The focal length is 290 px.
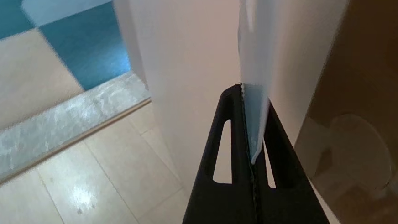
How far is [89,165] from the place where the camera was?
1.179 m

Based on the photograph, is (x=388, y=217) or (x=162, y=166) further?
(x=162, y=166)

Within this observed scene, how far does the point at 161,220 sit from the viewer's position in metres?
1.022

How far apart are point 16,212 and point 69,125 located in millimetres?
385

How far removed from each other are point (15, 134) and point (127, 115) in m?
0.465

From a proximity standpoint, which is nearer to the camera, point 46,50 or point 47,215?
point 47,215

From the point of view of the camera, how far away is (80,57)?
1618 mm

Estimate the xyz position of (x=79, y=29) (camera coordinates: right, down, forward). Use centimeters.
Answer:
(-71.7, -49.6, 179.9)

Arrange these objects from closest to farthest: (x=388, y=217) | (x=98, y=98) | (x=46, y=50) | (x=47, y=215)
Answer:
1. (x=388, y=217)
2. (x=47, y=215)
3. (x=98, y=98)
4. (x=46, y=50)

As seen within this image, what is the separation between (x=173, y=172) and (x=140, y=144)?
19.7cm

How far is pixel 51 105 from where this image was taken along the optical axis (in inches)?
54.85

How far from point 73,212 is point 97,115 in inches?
17.00

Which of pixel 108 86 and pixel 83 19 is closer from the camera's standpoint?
pixel 108 86

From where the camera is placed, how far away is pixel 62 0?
80.31 inches

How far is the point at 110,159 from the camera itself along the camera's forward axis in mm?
1189

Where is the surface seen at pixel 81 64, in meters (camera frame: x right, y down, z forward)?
(-0.620, -0.252, 1.583)

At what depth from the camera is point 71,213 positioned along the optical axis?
1055 millimetres

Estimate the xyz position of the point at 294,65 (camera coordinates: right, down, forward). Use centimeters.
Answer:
(6.2, -3.0, 18.8)

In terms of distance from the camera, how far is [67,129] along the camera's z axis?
1.282m

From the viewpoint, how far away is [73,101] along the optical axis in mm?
1383

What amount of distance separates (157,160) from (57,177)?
1.251 feet

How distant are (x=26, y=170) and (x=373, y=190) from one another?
4.281 feet

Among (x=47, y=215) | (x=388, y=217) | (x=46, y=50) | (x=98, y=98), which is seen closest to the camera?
(x=388, y=217)
